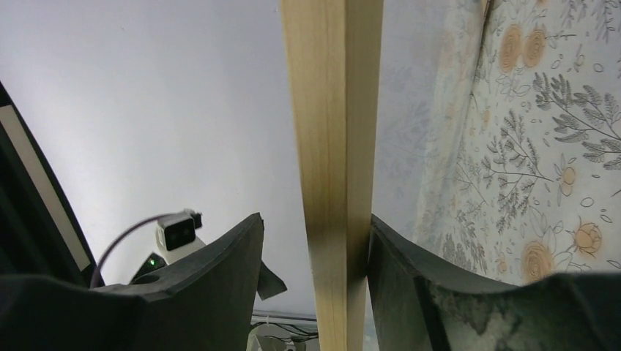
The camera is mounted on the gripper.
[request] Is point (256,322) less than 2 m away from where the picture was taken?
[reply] Yep.
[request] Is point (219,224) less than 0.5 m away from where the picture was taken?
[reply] Nope.
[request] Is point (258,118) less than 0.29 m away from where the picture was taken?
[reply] Nope.
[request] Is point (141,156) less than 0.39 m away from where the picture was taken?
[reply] Nope.
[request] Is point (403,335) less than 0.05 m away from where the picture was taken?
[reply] Nope.
